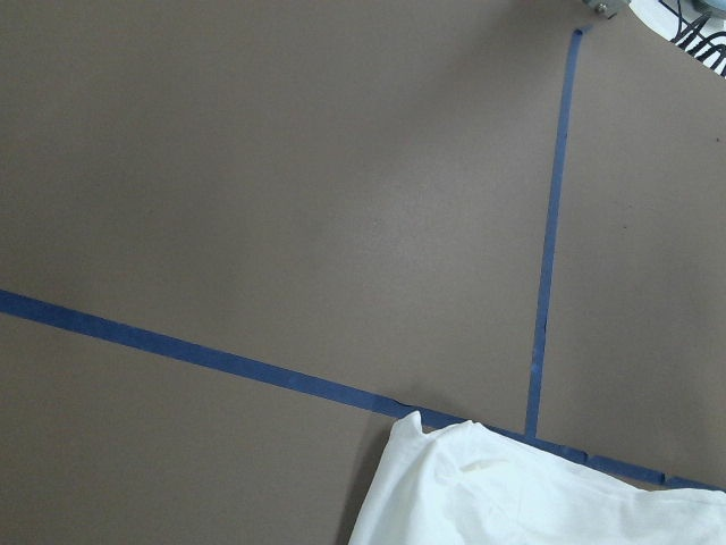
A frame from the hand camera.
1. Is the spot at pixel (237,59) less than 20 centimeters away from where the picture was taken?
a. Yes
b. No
b. No
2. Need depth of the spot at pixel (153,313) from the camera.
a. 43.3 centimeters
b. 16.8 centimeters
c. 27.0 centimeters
c. 27.0 centimeters
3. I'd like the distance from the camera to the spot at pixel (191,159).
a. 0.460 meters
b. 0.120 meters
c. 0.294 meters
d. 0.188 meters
c. 0.294 meters
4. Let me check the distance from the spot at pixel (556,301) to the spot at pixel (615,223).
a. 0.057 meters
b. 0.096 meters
b. 0.096 meters
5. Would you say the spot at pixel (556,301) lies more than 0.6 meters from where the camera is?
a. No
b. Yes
a. No
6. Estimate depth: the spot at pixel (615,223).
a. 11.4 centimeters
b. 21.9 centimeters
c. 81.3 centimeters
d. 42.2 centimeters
d. 42.2 centimeters
